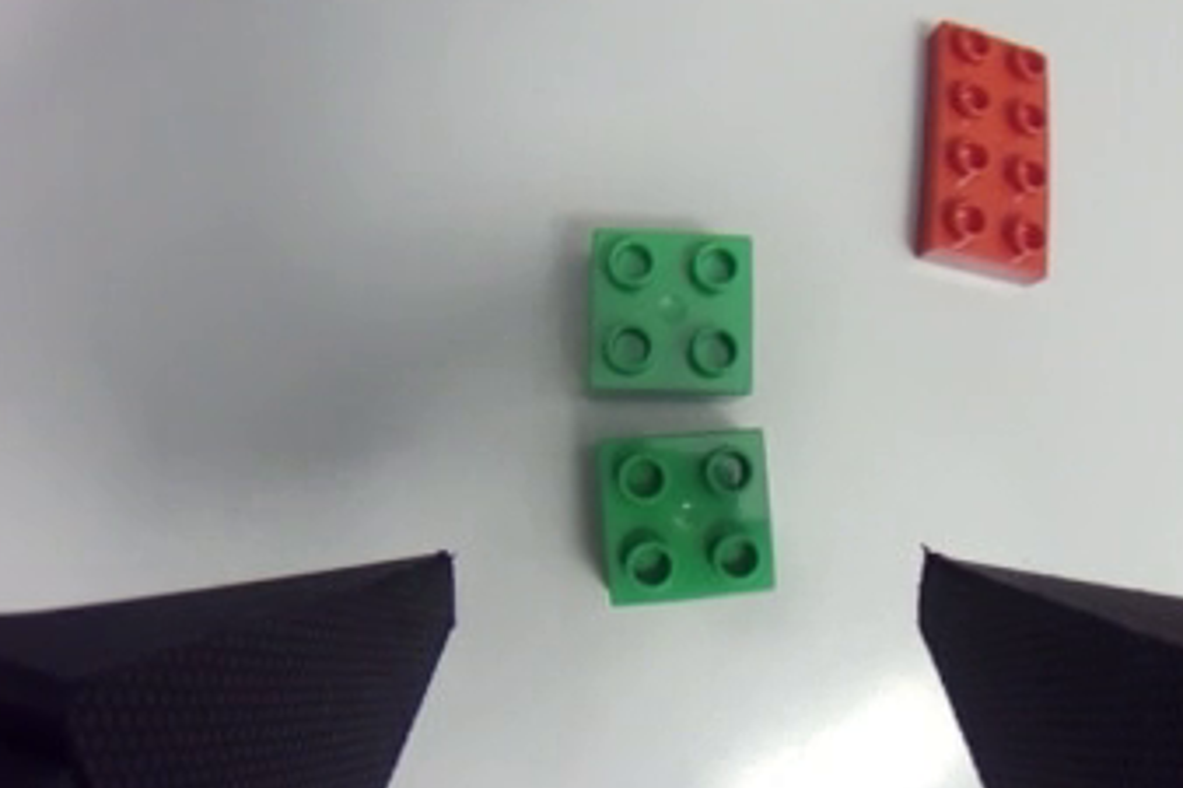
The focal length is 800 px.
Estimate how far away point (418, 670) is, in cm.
9.7
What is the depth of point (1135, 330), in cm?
18.7
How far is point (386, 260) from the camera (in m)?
0.163
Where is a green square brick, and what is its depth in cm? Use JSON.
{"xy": [677, 481], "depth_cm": 14.6}
